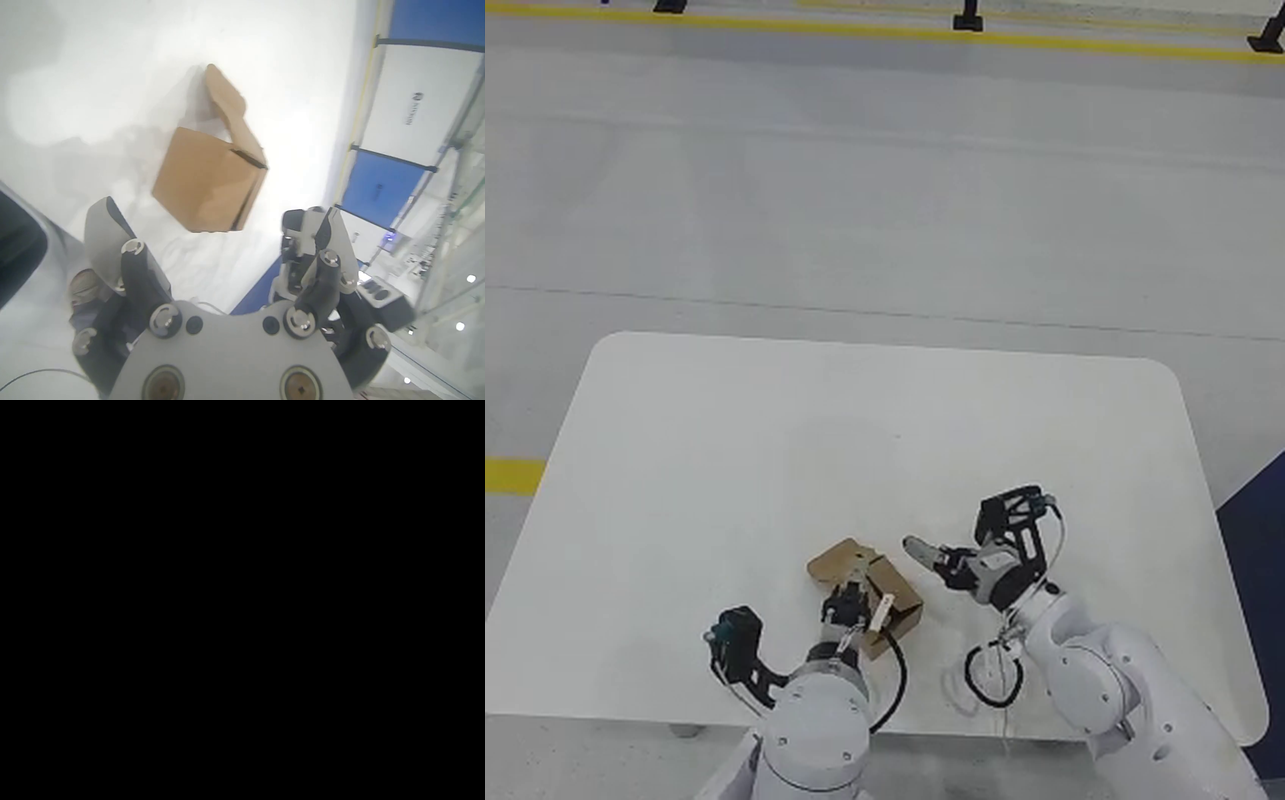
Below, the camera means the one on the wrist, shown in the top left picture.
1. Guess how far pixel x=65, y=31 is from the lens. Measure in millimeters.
106 mm
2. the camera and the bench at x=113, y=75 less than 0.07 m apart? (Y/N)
N
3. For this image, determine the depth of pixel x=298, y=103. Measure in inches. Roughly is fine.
13 in
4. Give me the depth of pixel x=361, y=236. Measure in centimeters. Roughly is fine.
388 cm
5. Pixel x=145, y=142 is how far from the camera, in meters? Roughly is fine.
0.18 m
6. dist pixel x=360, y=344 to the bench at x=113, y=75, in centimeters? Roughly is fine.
22 cm
